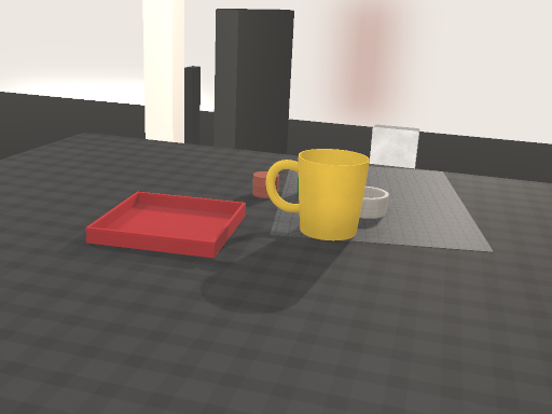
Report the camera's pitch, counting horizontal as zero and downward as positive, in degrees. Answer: 18 deg
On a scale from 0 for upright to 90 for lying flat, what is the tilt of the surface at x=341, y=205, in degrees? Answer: 5 deg
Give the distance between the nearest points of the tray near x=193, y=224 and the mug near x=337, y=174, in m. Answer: 0.031 m
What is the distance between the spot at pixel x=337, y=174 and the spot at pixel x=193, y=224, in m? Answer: 0.161 m
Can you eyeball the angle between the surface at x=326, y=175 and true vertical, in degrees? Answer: 3 deg
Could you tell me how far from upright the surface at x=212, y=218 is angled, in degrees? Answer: 90 deg
